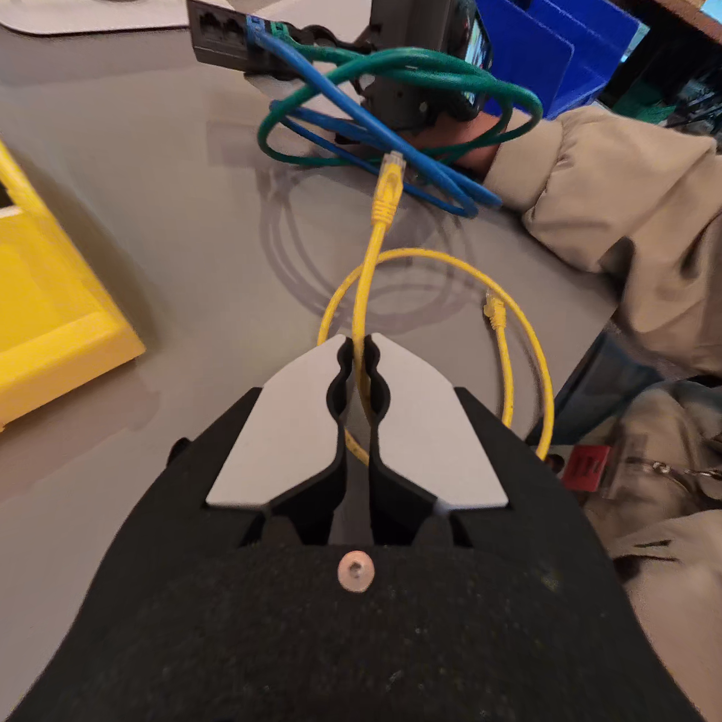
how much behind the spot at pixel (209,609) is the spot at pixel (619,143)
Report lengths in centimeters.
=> 20.2
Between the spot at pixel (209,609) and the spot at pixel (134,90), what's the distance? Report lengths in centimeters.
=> 40.0
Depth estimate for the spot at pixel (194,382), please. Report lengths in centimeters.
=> 18.2
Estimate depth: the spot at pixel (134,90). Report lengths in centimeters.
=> 27.0
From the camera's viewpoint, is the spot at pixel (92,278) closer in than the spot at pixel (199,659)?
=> No
